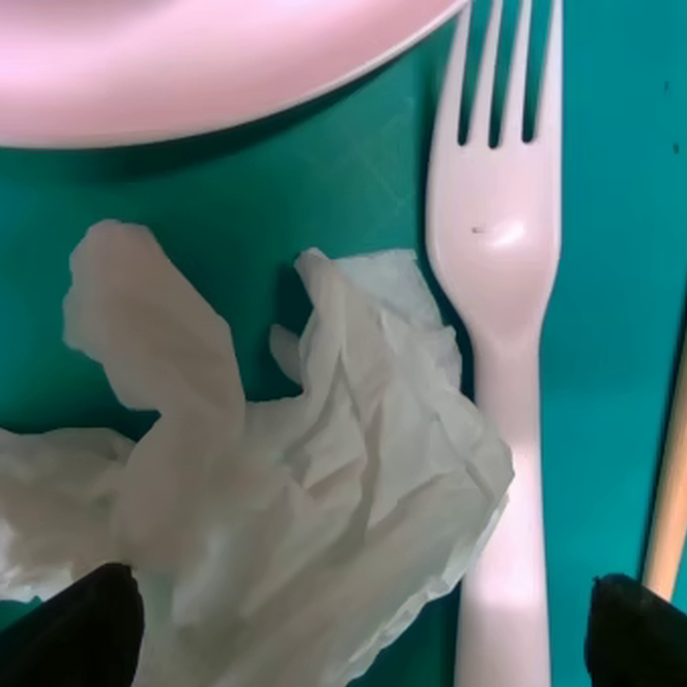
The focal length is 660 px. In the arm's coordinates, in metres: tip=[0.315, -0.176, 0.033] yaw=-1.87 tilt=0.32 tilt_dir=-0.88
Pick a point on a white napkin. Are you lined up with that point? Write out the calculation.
White napkin: pixel (294, 513)
Where the gripper would land: (359, 599)
Error right in the picture ~ -0.008 m
Error up in the picture ~ 0.010 m
Picture right, in the arm's axes = (cos(yaw), sin(yaw)) = (cos(-1.87), sin(-1.87)) = (-0.295, -0.956)
Picture up, in the arm's axes = (-sin(yaw), cos(yaw)) = (0.956, -0.295)
Move = error right * picture right + error up * picture up = -0.008 * (-0.295, -0.956) + 0.010 * (0.956, -0.295) = (0.012, 0.005) m
Goal = tip + move = (0.315, -0.176) + (0.012, 0.005) = (0.327, -0.171) m
Length of the move = sqrt(0.012**2 + 0.005**2) = 0.013 m
Lined up (within 0.02 m)? 0.013 < 0.02, so yes
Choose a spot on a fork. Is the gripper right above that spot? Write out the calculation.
Fork: pixel (493, 183)
Where the gripper would land: (359, 599)
Error right in the picture ~ 0.028 m
Error up in the picture ~ 0.061 m
Picture right, in the arm's axes = (cos(yaw), sin(yaw)) = (cos(-1.87), sin(-1.87)) = (-0.295, -0.956)
Picture up, in the arm's axes = (-sin(yaw), cos(yaw)) = (0.956, -0.295)
Move = error right * picture right + error up * picture up = 0.028 * (-0.295, -0.956) + 0.061 * (0.956, -0.295) = (0.050, -0.045) m
Goal = tip + move = (0.315, -0.176) + (0.050, -0.045) = (0.365, -0.221) m
Length of the move = sqrt(0.050**2 + (-0.045)**2) = 0.067 m
Lined up (within 0.02 m)? 0.067 >= 0.02, so no
